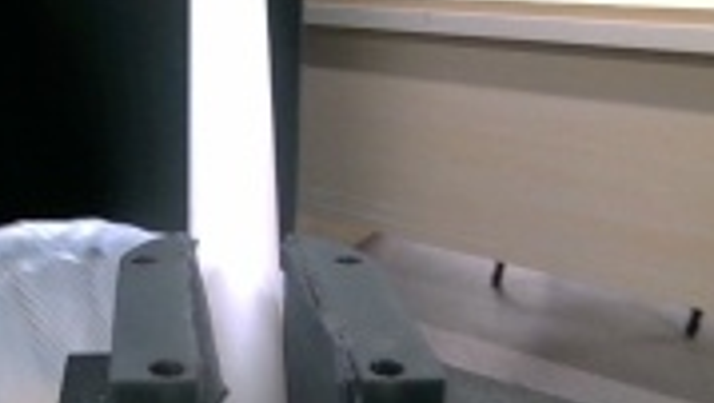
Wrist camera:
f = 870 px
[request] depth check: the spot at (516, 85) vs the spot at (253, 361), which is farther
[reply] spot at (516, 85)
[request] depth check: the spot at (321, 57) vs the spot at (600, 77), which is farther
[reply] spot at (321, 57)
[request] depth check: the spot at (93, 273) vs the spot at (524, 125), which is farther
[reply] spot at (524, 125)
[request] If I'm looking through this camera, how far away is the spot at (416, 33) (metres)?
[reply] 1.74
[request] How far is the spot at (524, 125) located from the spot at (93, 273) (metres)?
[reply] 1.47
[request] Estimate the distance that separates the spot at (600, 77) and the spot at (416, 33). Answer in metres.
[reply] 0.34
